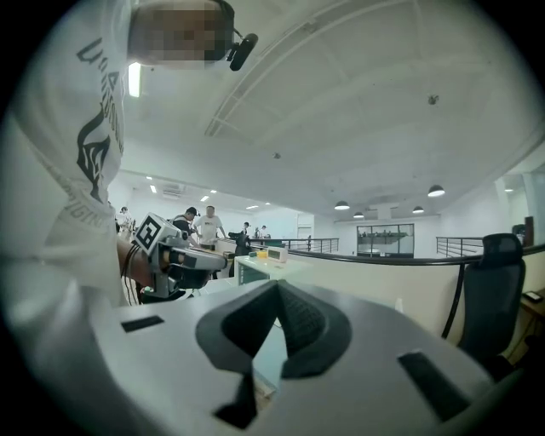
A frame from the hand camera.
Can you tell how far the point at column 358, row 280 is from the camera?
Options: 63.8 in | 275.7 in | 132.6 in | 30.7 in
30.7 in
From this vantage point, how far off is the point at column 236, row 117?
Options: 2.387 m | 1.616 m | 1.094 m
2.387 m
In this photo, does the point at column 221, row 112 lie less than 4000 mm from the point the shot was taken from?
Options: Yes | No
Yes
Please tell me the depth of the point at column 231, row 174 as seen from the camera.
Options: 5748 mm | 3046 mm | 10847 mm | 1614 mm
3046 mm
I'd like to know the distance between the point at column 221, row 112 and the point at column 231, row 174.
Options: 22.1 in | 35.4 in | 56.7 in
56.7 in
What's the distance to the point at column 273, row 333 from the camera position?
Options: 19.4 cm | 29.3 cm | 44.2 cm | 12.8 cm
44.2 cm
